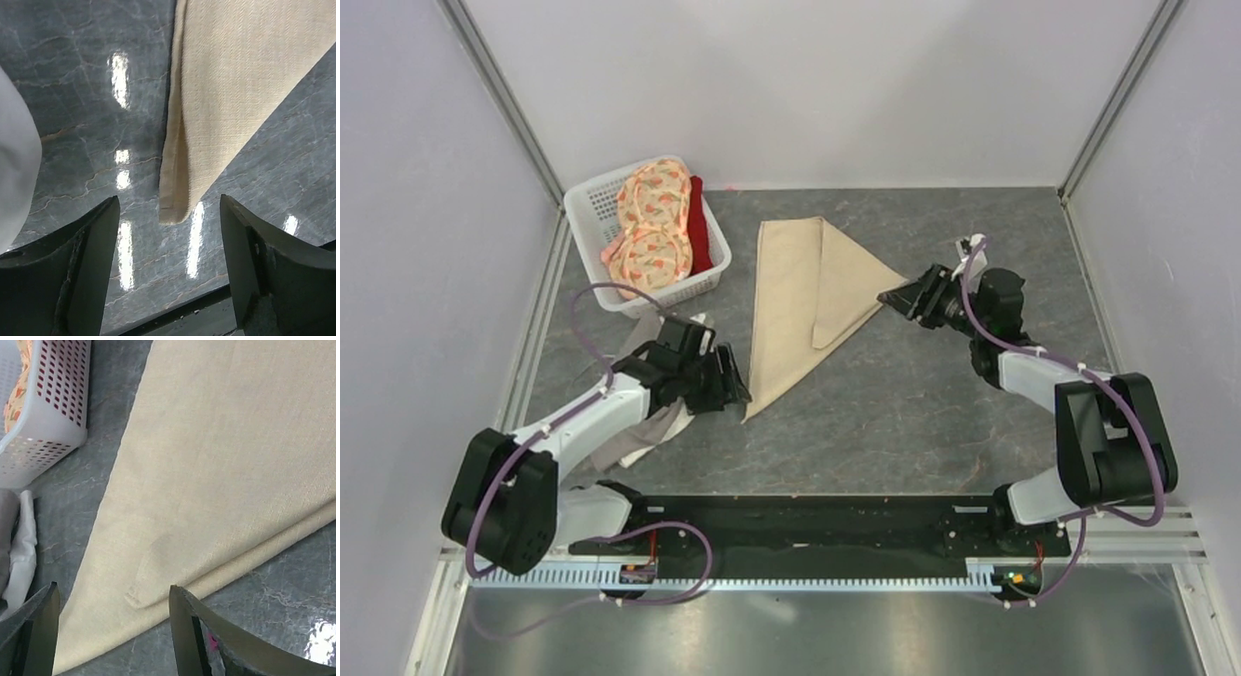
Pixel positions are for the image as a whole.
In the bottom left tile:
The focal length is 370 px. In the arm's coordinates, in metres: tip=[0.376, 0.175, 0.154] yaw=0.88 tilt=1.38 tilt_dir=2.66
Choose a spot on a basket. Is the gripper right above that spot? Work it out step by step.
Basket: at (23, 423)
Spot straight below the gripper: (276, 634)
Gap right in the picture ≈ -0.187 m
Gap up in the picture ≈ 0.241 m
Picture right, in the arm's axes = (cos(yaw), sin(yaw)) = (cos(0.88), sin(0.88)) = (0.637, 0.771)
Picture up, in the arm's axes = (-sin(yaw), cos(yaw)) = (-0.771, 0.637)
Move = gap right × picture right + gap up × picture up = -0.187 × (0.637, 0.771) + 0.241 × (-0.771, 0.637) = (-0.305, 0.009) m
New position = tip + move = (0.376, 0.175) + (-0.305, 0.009) = (0.071, 0.184) m
Length of the move = √((-0.305)² + 0.009²) = 0.305 m
Lined up (within 0.02 m)? 0.305 ≥ 0.02, so no
